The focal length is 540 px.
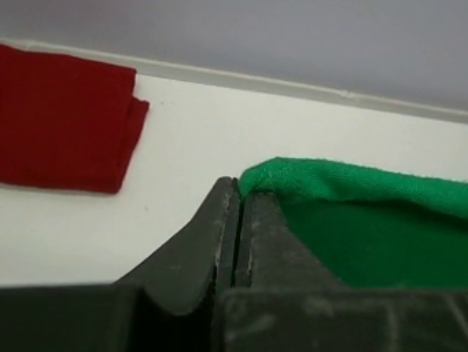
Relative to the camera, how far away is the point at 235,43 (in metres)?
0.86

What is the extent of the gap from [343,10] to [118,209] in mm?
441

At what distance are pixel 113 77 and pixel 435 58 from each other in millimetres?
525

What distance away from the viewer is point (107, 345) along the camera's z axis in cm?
3.7

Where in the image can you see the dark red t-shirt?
(43, 117)

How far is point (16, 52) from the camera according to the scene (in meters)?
0.83

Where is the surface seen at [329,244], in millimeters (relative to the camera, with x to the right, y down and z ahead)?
(30, 21, 167)

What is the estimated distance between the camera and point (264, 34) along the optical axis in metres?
0.84

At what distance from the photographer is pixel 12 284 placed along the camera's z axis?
667mm

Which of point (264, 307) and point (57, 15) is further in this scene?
point (57, 15)

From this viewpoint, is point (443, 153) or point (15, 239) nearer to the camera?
point (15, 239)

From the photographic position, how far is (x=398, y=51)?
85.6 centimetres

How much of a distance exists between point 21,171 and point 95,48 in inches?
10.61

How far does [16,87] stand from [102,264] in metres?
0.30

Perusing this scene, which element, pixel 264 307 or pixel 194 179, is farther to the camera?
pixel 194 179

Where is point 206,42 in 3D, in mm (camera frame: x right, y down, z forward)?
(-44, -217, 862)

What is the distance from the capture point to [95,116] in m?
0.78

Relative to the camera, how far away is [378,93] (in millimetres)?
940
